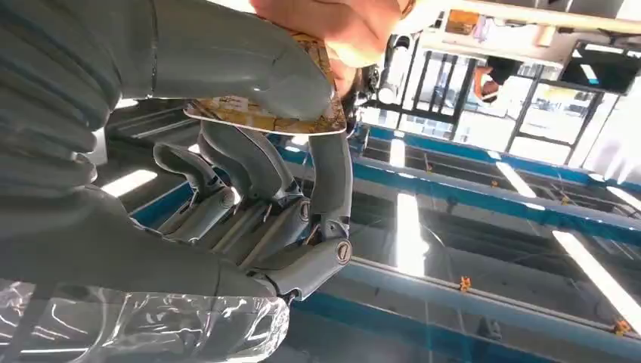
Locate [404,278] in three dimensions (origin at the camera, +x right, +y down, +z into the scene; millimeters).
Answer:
(517, 582, 2006)

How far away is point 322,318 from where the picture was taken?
2012 millimetres

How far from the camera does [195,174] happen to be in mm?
169

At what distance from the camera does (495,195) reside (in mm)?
2831

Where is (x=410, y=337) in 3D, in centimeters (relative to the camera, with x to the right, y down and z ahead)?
(52.7, 89.8, 190.2)

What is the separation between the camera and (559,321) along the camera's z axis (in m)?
1.847

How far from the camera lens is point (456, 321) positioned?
2021 millimetres

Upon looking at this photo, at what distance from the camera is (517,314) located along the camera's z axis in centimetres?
189.2

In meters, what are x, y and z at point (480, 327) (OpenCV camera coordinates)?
(0.992, 0.890, 2.017)

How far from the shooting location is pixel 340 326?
1.970 metres

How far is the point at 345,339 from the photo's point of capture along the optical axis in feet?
6.244

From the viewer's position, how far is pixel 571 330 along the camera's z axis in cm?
184.8
